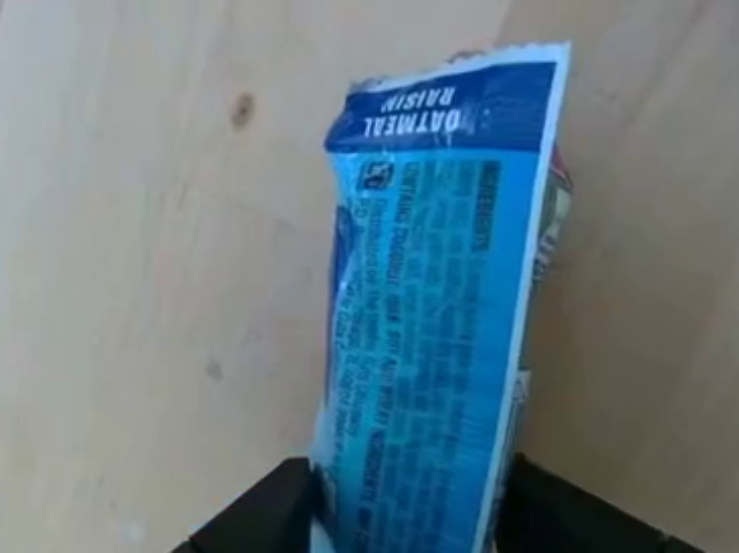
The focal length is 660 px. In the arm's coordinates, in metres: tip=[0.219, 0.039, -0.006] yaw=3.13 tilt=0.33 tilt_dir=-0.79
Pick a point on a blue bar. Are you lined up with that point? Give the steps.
Blue bar: pixel (423, 356)
Going straight down, the gripper lands at: (397, 476)
Offset right in the image ≈ 0.007 m
Offset up in the image ≈ 0.023 m
Image right, in the arm's axes = (cos(yaw), sin(yaw)) = (cos(3.13), sin(3.13)) = (-1.000, 0.012)
Image up, in the arm's axes = (-sin(yaw), cos(yaw)) = (-0.012, -1.000)
Move = offset right * image right + offset up * image up = 0.007 * (-1.000, 0.012) + 0.023 * (-0.012, -1.000) = (-0.007, -0.023) m
Goal = tip + move = (0.219, 0.039) + (-0.007, -0.023) = (0.212, 0.016) m
Length of the move = sqrt((-0.007)^2 + (-0.023)^2) = 0.024 m
Lined up (within 0.02 m)? 0.024 >= 0.02, so no
